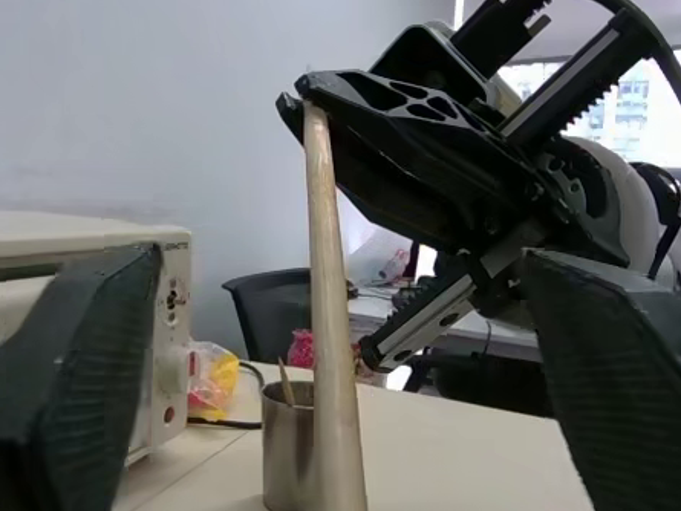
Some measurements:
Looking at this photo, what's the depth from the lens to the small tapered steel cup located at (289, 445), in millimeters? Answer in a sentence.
The small tapered steel cup located at (289, 445) sits 469 millimeters from the camera.
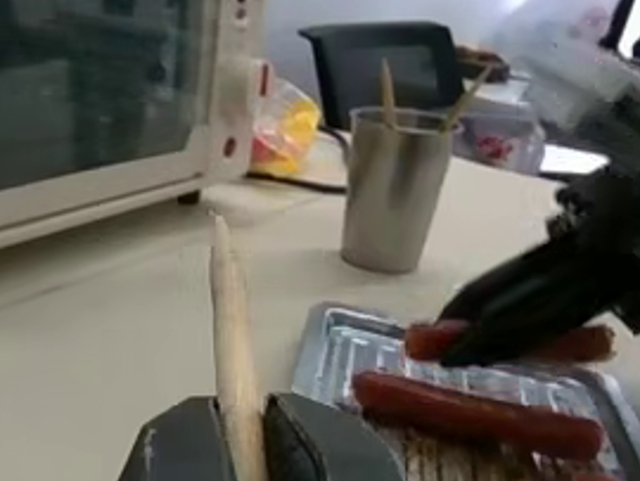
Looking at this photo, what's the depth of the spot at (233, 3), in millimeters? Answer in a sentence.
The spot at (233, 3) sits 605 millimeters from the camera.
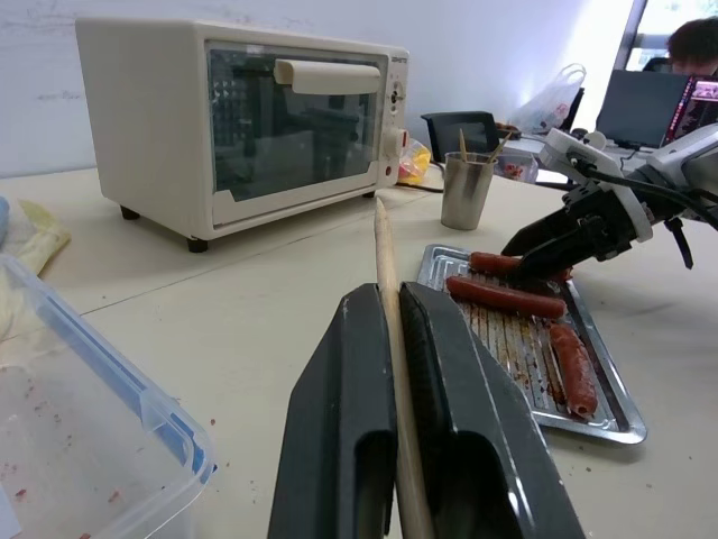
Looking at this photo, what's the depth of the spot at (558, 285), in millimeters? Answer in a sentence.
The spot at (558, 285) sits 400 millimeters from the camera.
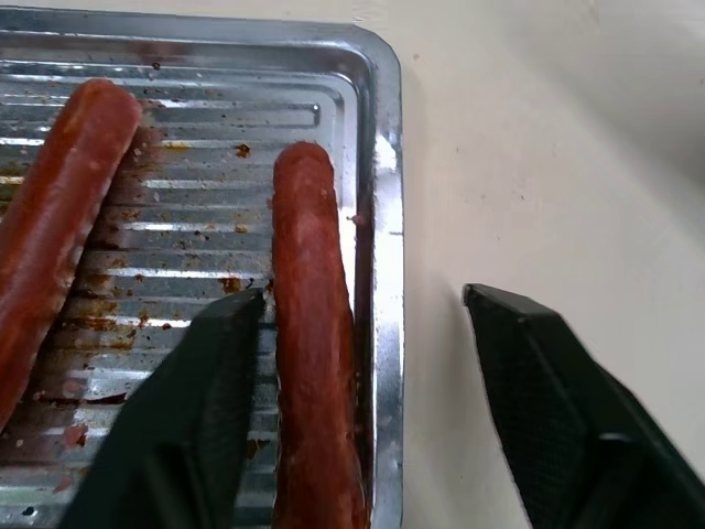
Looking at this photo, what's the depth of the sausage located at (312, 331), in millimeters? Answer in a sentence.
The sausage located at (312, 331) sits 89 millimeters from the camera.
